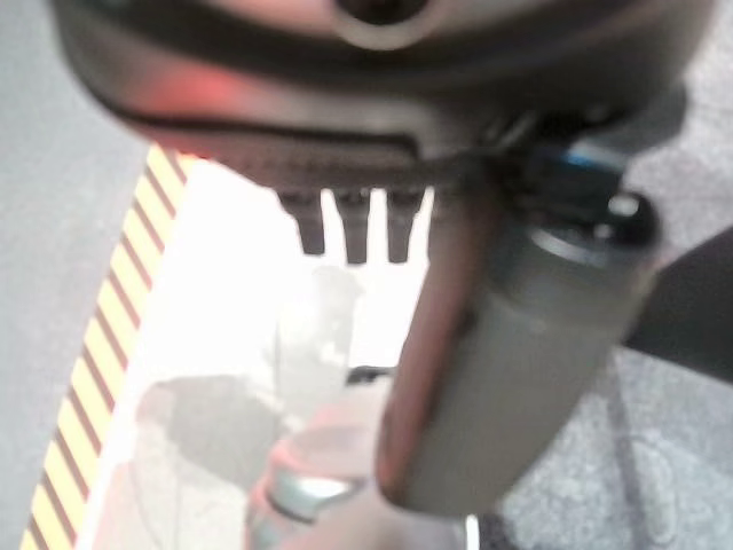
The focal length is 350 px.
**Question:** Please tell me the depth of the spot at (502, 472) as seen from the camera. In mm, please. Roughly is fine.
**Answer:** 69 mm

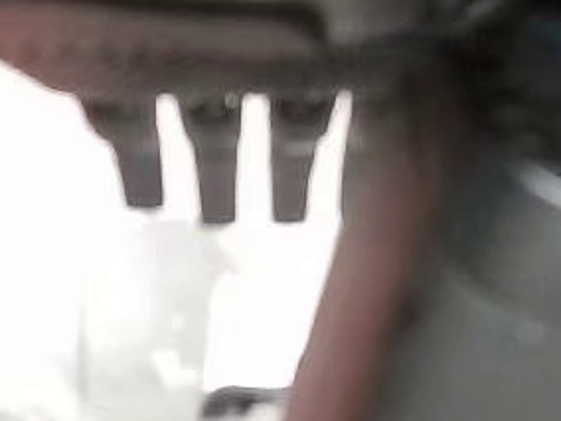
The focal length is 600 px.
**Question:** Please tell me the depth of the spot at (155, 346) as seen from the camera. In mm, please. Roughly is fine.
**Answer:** 472 mm

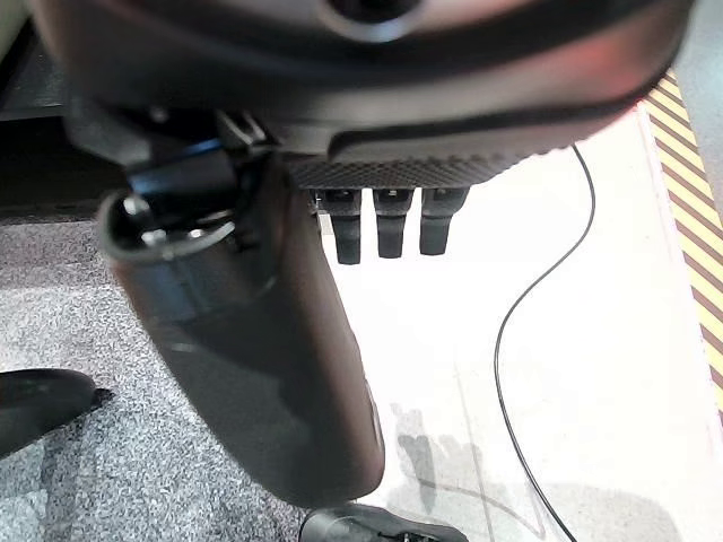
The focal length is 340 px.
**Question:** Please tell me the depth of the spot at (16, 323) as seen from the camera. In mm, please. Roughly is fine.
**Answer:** 560 mm

